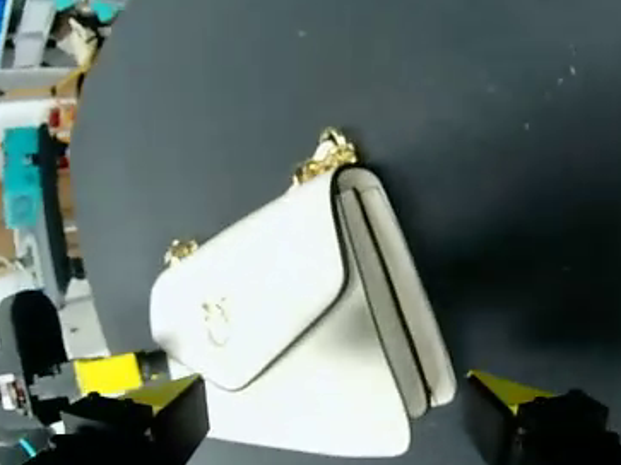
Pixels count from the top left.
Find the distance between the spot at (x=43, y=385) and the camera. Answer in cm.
about 18.1 cm
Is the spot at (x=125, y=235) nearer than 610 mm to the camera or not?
yes
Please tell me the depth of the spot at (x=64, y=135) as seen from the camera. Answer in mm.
about 2799 mm
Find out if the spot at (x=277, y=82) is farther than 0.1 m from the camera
yes
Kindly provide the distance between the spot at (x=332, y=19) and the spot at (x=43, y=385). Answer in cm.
about 30.1 cm
